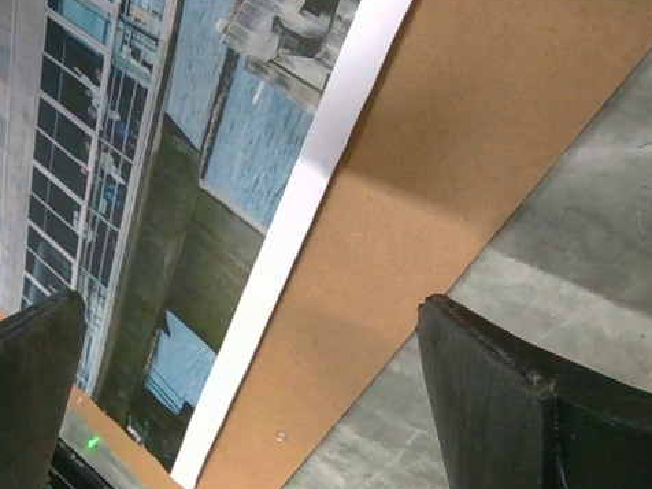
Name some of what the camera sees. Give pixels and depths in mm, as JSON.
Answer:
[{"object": "backing board", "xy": [504, 81], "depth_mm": 150}]

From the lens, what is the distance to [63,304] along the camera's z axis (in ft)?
0.428

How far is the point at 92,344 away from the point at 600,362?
23.7 centimetres

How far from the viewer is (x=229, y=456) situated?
0.272m

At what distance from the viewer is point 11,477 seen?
0.104 m

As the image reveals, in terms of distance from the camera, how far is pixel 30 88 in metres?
0.246

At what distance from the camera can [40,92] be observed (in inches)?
9.59

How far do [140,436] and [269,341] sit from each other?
127 mm

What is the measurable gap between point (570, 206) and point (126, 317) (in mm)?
199

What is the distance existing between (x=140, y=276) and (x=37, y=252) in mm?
78

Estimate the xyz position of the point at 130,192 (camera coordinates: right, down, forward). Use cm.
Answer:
(-8.0, -2.1, 23.7)

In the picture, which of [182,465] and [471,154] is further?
[182,465]

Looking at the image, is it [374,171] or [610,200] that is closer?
[610,200]

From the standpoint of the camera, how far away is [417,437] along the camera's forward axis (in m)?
0.209

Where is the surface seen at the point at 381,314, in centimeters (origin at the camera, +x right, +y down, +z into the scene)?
(1.7, 2.3, 19.7)

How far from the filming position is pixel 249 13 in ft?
0.585

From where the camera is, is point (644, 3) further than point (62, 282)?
No

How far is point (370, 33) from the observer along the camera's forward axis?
162 millimetres
